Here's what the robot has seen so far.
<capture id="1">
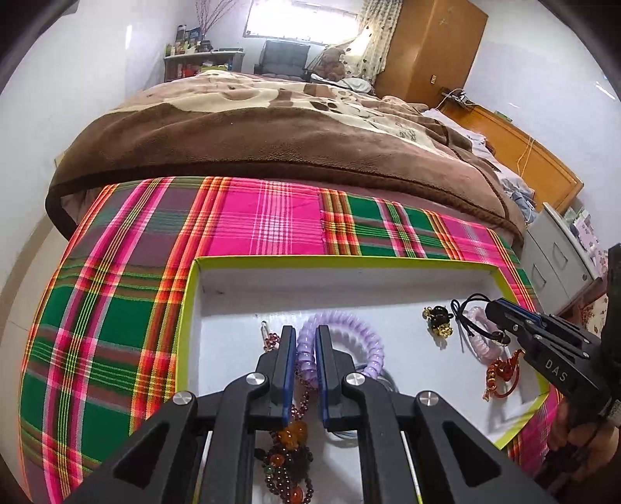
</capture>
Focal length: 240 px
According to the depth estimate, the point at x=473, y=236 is 0.28 metres from the camera.
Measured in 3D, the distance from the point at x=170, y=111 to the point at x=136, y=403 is 0.66 metres.
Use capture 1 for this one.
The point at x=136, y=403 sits 0.09 metres from the camera.
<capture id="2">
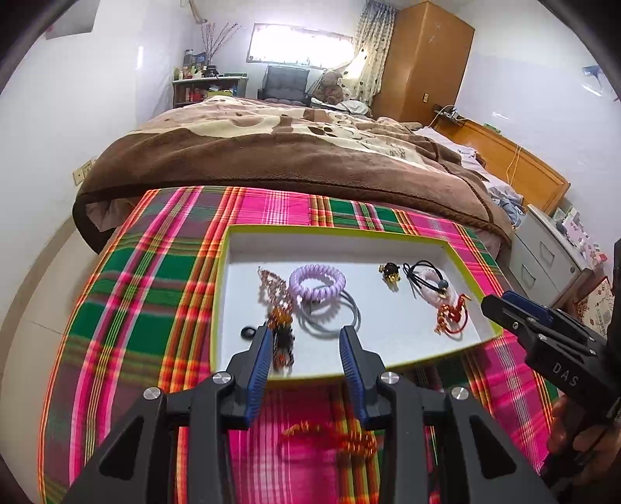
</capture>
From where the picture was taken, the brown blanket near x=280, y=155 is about 0.63 metres away.
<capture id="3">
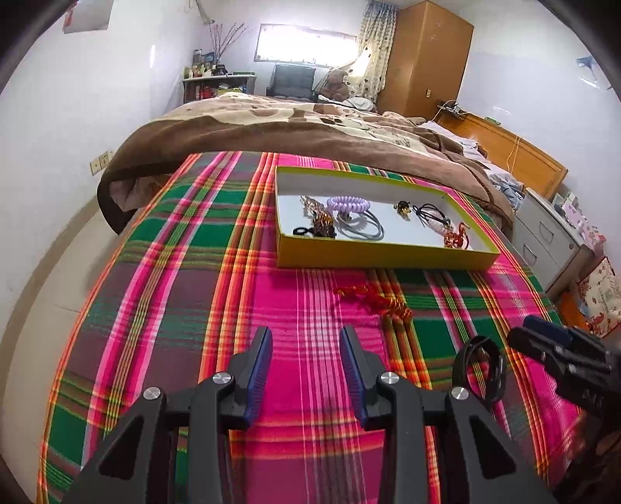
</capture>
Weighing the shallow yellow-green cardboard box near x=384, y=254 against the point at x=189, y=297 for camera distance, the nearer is the point at x=189, y=297.
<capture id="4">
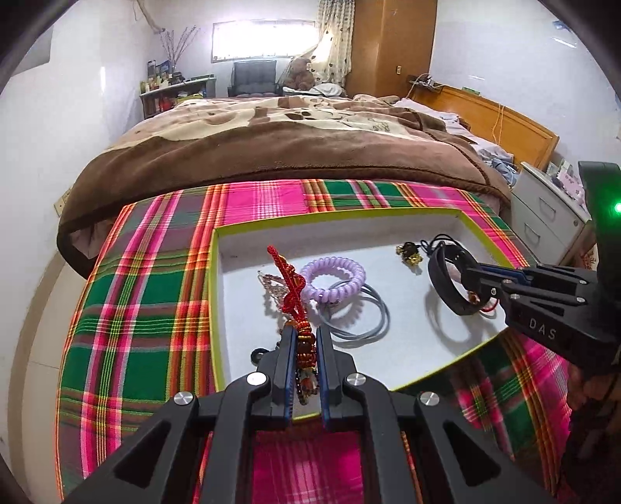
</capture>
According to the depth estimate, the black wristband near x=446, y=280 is 0.16 metres from the camera.
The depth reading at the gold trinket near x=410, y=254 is 0.21 metres.
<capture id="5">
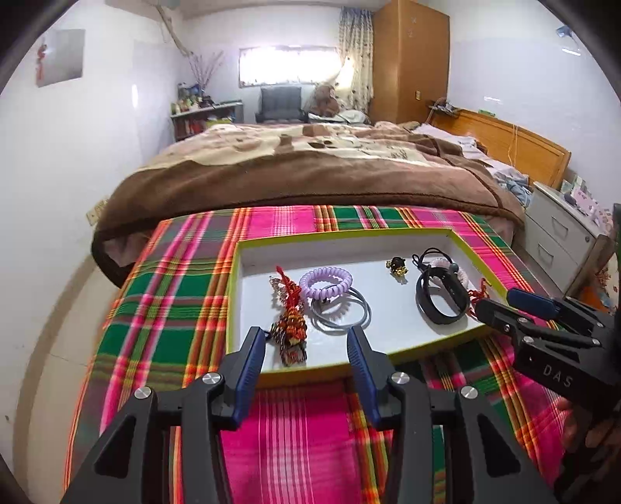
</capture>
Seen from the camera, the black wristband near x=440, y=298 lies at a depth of 0.23 metres.
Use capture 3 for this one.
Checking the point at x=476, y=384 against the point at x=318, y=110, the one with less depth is the point at x=476, y=384.
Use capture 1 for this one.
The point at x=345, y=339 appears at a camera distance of 0.14 metres.
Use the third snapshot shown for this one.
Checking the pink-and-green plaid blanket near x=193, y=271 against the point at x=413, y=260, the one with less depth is the pink-and-green plaid blanket near x=193, y=271.
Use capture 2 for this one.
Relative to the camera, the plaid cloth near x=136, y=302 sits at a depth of 0.18 metres.
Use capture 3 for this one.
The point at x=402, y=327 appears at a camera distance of 0.18 metres.
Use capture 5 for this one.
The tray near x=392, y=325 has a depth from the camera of 0.21 metres.
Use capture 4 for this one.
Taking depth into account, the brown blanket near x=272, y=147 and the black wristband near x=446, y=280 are 0.57 metres apart.
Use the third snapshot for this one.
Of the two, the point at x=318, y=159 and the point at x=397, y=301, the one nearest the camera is the point at x=397, y=301.
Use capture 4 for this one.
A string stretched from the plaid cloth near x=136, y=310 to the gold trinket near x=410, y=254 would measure 0.25 metres.
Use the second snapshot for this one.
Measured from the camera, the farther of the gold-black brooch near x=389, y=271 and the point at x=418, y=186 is the point at x=418, y=186.
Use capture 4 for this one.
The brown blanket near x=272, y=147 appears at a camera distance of 0.57 metres.
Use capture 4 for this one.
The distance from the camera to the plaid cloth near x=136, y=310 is 0.16 metres.
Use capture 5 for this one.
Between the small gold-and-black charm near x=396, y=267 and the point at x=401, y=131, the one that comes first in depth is the small gold-and-black charm near x=396, y=267.
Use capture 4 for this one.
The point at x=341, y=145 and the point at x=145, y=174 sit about 0.55 metres from each other.
